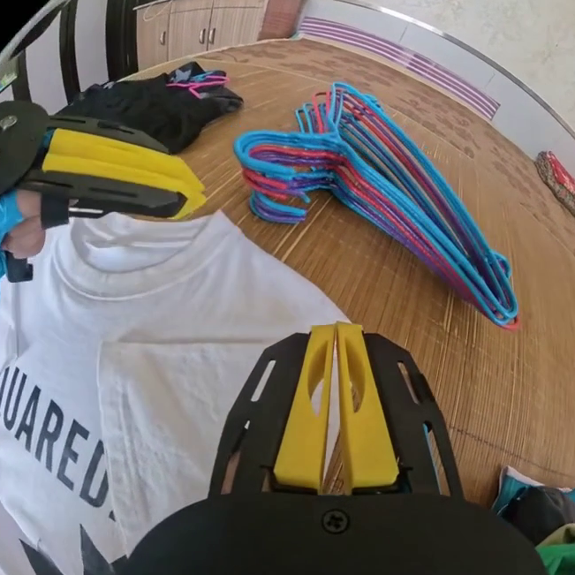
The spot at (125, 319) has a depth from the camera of 19.0 cm.
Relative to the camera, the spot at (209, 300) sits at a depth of 20.7 cm.
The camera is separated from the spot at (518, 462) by 15.9 cm.
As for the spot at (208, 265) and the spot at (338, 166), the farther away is the spot at (338, 166).
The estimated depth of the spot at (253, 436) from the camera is 6.4 cm.
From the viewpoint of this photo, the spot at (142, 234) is 23.3 cm away.
